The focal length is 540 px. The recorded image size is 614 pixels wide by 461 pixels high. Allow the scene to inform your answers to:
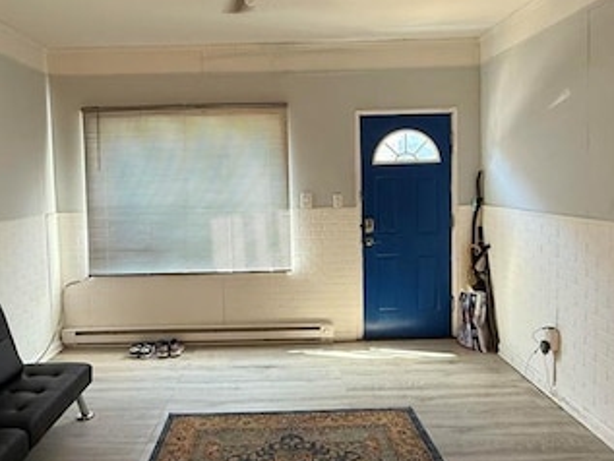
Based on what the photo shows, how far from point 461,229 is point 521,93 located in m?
1.39

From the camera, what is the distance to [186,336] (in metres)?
4.98

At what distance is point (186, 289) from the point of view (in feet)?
16.3

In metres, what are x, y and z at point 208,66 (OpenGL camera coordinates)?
(-0.90, 1.48, -4.81)

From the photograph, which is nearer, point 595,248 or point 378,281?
point 595,248

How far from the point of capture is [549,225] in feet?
12.3

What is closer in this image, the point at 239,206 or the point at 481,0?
the point at 481,0

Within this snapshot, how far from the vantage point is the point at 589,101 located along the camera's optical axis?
125 inches

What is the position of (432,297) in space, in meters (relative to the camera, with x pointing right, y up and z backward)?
(1.15, -0.61, -5.11)

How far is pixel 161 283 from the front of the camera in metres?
4.95

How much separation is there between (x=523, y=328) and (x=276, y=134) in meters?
2.58

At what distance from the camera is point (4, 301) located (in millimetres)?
3942

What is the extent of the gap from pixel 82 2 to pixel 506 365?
4.11 metres

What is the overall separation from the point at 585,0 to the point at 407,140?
6.63 ft

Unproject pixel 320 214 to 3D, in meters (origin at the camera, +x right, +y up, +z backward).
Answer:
(0.11, 0.16, -5.00)

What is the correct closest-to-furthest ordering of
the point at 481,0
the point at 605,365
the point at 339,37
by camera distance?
the point at 605,365 → the point at 481,0 → the point at 339,37

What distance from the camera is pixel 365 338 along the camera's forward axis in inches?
202

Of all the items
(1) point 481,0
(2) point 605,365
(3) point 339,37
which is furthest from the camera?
(3) point 339,37

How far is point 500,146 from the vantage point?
4.53 metres

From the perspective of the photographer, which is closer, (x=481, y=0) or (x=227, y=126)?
(x=481, y=0)

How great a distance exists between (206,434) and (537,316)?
243 cm

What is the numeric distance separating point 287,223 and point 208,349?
1340mm

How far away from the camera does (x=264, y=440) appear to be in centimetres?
318
